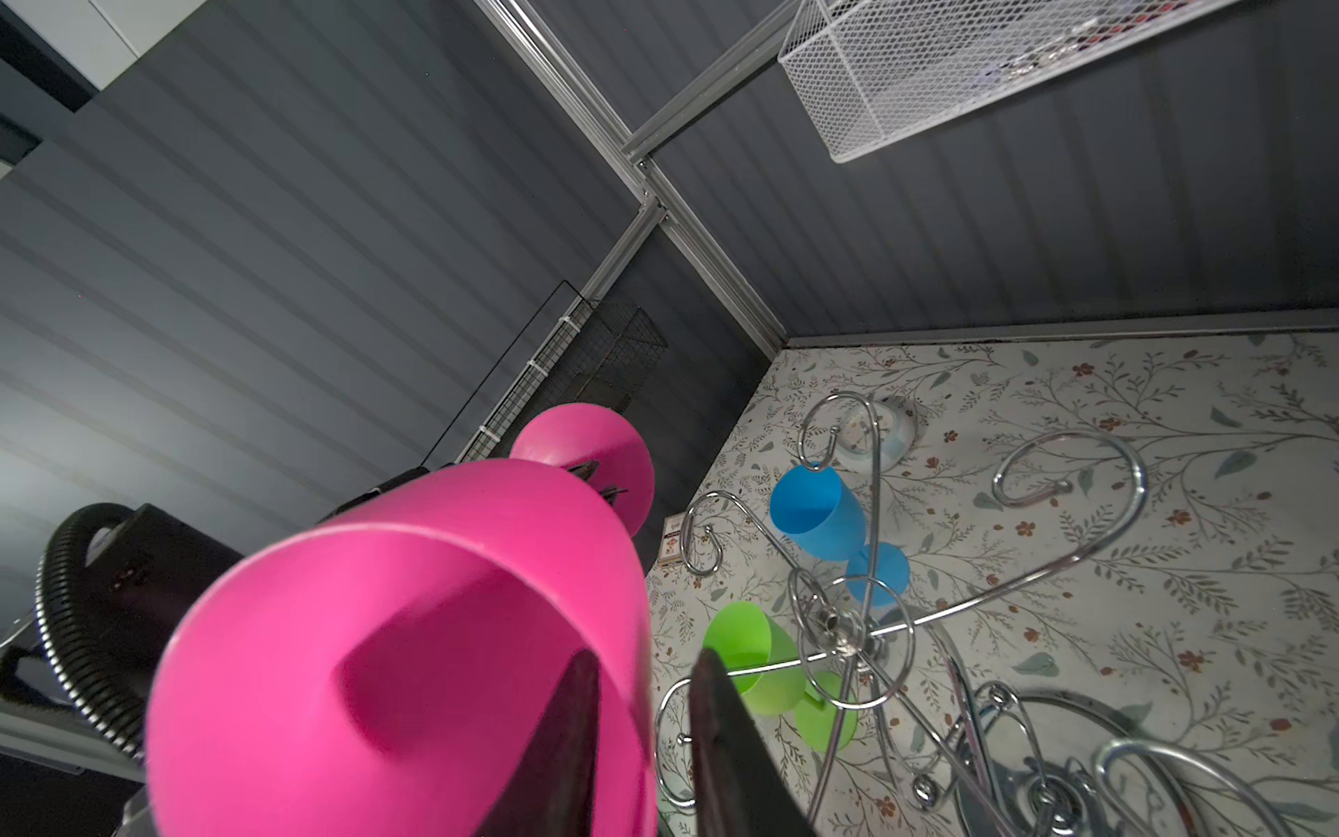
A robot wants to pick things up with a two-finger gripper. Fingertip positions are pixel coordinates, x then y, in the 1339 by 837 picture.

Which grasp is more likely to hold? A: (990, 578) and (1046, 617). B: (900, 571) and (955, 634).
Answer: A

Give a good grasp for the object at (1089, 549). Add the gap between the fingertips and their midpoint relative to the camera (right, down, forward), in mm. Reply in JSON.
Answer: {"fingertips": [[997, 579], [1044, 613]], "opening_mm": 43, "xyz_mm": [339, 158, 422]}

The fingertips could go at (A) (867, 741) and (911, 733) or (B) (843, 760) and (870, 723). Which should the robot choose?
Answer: A

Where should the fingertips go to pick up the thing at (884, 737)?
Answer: [[895, 712], [907, 810]]

